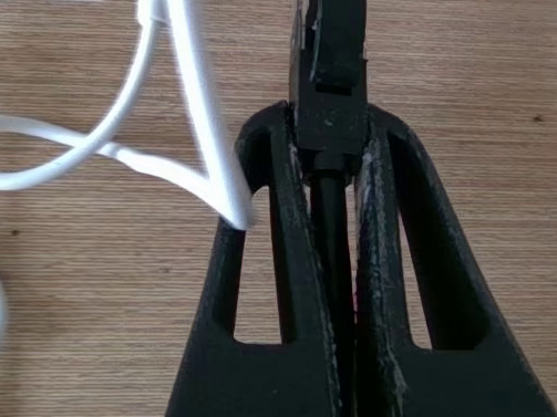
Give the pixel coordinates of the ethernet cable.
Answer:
(331,42)

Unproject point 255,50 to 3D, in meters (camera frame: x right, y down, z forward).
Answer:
(-0.005, -0.036, 0.160)

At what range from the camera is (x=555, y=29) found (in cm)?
16.9

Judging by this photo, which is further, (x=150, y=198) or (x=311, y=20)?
(x=150, y=198)

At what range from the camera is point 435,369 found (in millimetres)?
82

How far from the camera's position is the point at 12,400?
0.145m

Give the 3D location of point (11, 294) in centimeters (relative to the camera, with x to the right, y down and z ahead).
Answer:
(-5.5, 1.8, 14.8)

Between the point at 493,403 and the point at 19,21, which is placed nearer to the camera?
the point at 493,403

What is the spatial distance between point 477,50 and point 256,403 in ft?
0.385

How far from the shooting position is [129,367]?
0.148m

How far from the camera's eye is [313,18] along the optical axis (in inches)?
4.84

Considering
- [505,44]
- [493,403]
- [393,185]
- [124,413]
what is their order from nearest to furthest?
[493,403]
[393,185]
[124,413]
[505,44]

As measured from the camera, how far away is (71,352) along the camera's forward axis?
0.484 ft

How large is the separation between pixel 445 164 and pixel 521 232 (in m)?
0.022

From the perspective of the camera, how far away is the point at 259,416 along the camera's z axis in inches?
3.00

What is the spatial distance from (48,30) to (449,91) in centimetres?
9.2

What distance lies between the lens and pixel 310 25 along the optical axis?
0.406ft

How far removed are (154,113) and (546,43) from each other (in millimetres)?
94
